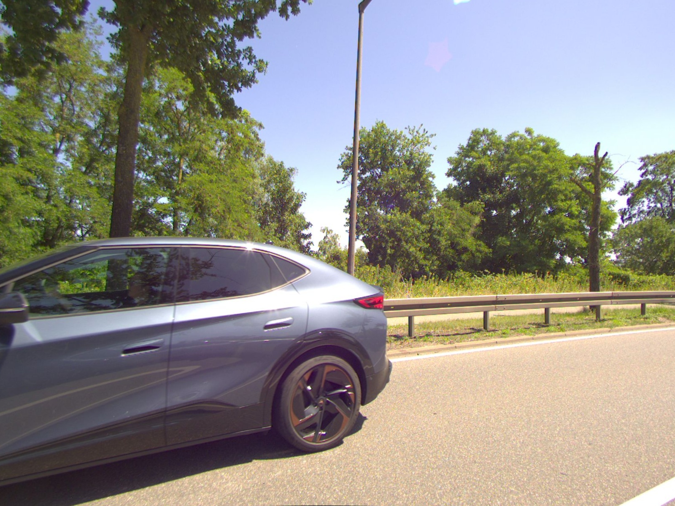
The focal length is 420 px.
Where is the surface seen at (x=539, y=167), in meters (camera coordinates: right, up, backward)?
(13.07, 5.33, -27.42)

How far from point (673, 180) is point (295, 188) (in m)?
35.2

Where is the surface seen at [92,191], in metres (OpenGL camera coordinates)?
(-9.72, 2.35, -16.17)

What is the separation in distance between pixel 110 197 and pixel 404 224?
1789cm

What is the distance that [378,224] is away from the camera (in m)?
21.8

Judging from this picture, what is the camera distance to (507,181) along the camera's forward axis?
104 ft

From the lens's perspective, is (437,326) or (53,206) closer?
(437,326)

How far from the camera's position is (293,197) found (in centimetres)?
2587

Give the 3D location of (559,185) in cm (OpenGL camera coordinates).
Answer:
(1365, 401, -2615)

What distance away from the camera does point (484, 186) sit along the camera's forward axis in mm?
30233

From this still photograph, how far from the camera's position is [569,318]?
1034cm

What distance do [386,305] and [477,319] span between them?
21.6 ft

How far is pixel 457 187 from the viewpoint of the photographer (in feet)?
107

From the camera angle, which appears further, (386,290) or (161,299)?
(386,290)

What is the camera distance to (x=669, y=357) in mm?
6648

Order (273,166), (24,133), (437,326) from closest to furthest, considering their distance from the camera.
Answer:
1. (437,326)
2. (24,133)
3. (273,166)

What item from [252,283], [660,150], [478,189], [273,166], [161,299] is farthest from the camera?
[660,150]

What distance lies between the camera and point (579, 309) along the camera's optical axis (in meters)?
11.6

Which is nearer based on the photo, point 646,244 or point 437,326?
point 437,326

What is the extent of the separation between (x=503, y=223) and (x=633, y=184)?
22.9 m

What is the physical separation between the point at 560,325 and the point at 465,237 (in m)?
17.0

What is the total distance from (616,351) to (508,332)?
5.61 feet

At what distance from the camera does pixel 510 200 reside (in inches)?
1198
